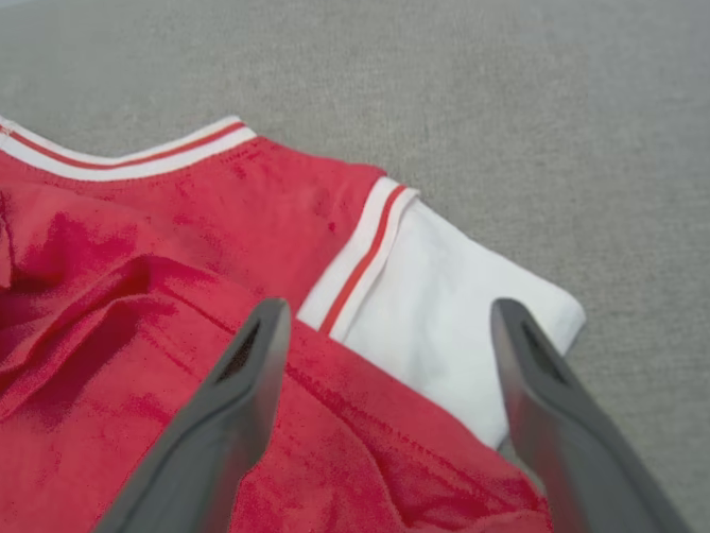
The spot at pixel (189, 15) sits 0.338 m from the camera.
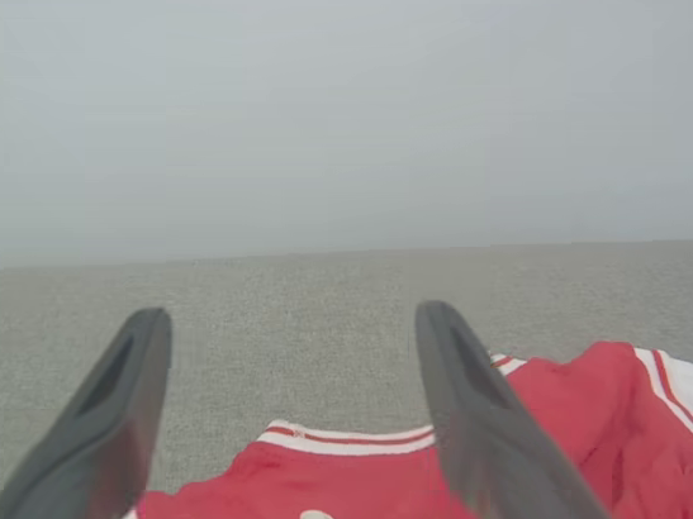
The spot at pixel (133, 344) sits 0.091 m from the camera.
